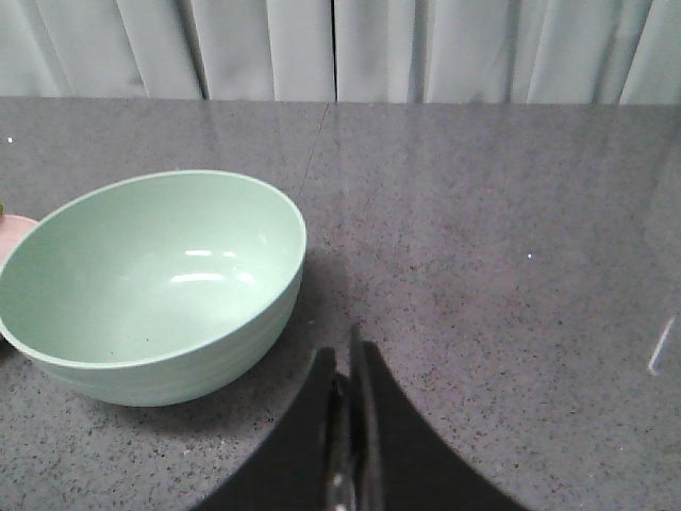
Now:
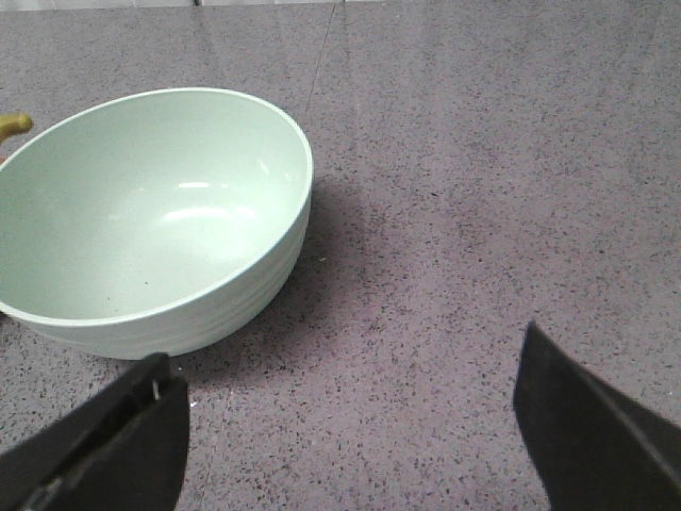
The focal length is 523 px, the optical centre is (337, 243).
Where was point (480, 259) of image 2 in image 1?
[453, 325]
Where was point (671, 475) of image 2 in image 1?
on the gripper
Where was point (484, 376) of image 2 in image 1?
[455, 430]
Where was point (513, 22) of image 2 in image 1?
[484, 124]
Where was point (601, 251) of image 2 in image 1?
[560, 322]
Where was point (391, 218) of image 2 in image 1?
[373, 288]
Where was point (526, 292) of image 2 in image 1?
[493, 356]
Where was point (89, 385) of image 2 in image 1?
[89, 433]
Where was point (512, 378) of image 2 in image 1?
[479, 432]
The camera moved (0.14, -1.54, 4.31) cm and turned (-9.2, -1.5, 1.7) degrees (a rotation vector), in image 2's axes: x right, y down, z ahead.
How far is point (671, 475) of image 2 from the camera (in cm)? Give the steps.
Same point in image 1: it moves with the camera, so can't triangulate
Depth ~ 6.5 cm
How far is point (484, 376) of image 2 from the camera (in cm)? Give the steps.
Same point in image 1: (455, 430)
Lens distortion: small
With the camera's turn undone = (455, 430) rotated by (9.2, 1.5, -1.7) degrees = (468, 337)
Disparity in y = 337 - 376 = -39 px
Pixels from centre = 337 - 243 = 94 px
Depth = (focal length * move down - pixels from centre * move ahead) / disparity = (523 * (-1.54) - 94 * 4.31) / (-39) = (-805.42 - 405.14) / (-39) = -1210.56 / (-39) = 31.0 cm
